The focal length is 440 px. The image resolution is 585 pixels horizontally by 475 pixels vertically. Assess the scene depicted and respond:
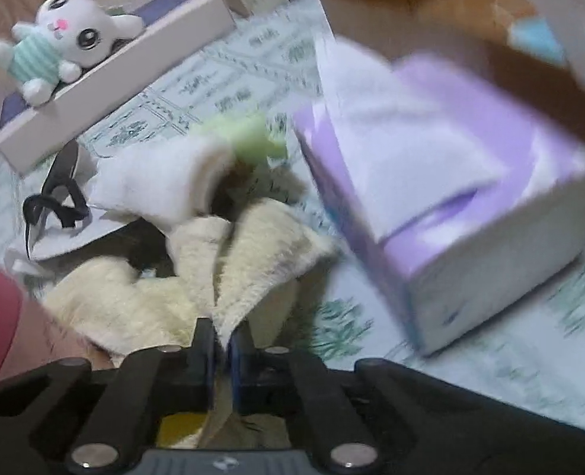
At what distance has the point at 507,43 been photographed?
213mm

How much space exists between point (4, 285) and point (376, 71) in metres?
0.185

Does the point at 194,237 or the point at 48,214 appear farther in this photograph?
the point at 48,214

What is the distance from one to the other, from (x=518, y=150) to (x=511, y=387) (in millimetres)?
95

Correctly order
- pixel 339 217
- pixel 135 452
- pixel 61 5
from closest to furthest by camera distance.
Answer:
1. pixel 135 452
2. pixel 339 217
3. pixel 61 5

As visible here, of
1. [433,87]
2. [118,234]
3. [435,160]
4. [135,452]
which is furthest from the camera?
[118,234]

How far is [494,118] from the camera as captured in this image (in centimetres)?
16.9

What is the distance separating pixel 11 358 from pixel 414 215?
5.81 inches

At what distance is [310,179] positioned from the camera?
0.293 metres

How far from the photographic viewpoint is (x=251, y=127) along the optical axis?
0.804ft

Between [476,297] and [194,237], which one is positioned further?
[194,237]

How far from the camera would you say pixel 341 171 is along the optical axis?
7.48 inches

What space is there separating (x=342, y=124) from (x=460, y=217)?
0.075 metres

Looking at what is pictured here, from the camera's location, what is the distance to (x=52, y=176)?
31.5cm

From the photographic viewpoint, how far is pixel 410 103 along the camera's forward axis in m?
0.185

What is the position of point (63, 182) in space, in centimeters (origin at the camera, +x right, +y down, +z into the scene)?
(-17.7, -4.2, 30.9)

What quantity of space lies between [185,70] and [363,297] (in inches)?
16.07

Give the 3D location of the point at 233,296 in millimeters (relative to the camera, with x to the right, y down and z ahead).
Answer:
(-22, 22, 161)

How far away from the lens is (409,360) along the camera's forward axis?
0.185 meters

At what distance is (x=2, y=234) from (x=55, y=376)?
413mm

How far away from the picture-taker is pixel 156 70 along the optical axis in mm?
516

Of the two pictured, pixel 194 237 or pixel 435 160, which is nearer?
pixel 435 160

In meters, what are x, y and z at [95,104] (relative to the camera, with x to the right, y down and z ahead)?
(-0.242, -0.167, 0.495)
